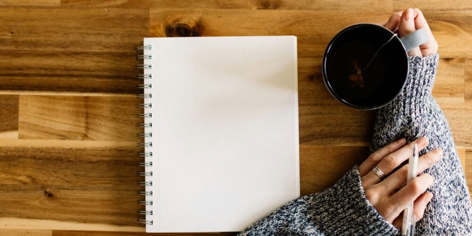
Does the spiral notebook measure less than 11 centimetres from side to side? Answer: No
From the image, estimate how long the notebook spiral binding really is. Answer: 19.3 centimetres
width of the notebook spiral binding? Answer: 1.5 centimetres
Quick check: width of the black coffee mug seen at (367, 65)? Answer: 8.6 centimetres
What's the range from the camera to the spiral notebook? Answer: 58.1 centimetres
